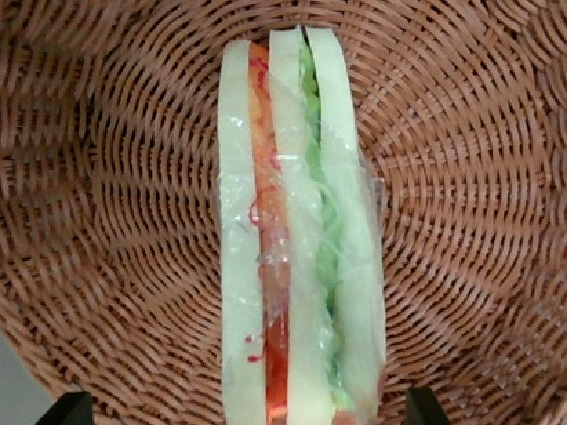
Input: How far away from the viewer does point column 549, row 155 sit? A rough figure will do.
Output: 0.23 m
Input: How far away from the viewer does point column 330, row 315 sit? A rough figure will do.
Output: 0.16 m
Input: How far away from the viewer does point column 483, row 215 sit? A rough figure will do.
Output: 0.24 m
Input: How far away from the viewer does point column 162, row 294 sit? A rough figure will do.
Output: 0.28 m
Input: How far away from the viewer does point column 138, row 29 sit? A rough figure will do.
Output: 0.24 m
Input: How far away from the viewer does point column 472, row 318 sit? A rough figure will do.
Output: 0.25 m
